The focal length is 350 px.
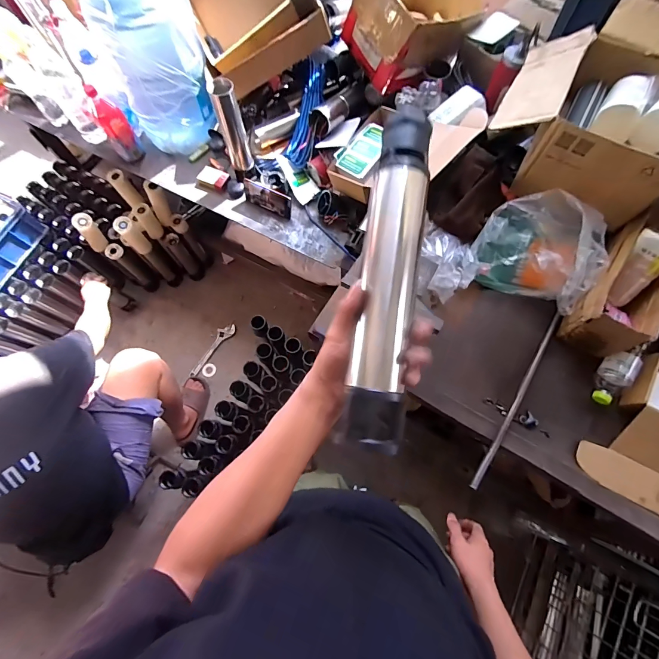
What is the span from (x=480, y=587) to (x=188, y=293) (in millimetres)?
1602

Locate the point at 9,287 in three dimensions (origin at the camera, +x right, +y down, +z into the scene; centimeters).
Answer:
(-126.8, -16.7, 138.1)

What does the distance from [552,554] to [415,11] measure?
1.841m

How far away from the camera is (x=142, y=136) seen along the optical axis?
1189 mm

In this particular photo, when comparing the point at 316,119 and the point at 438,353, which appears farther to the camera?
the point at 316,119

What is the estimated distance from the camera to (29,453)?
0.818m

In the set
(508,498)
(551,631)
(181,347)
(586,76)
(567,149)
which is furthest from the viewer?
(181,347)

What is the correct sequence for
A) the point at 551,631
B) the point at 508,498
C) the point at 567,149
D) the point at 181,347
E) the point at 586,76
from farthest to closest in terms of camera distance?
the point at 181,347 > the point at 508,498 > the point at 551,631 > the point at 586,76 > the point at 567,149

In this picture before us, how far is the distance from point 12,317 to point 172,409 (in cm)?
75.8

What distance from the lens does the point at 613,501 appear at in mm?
700

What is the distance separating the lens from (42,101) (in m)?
1.184

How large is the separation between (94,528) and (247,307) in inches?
39.33

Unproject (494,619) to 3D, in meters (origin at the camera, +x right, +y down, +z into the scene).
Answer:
(0.226, 0.397, 0.473)

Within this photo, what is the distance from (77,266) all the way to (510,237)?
63.37 inches

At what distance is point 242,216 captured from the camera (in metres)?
1.092

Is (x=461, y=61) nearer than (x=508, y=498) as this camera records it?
Yes

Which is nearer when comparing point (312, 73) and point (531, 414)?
point (531, 414)

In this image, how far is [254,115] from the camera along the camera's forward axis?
108.6 centimetres

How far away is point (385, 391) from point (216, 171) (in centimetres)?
106.8

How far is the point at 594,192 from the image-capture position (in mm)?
722

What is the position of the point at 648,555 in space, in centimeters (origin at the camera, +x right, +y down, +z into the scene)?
(114.9, 81.3, 124.6)

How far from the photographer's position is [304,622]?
23.8 centimetres

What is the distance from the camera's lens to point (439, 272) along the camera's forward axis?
31.26 inches
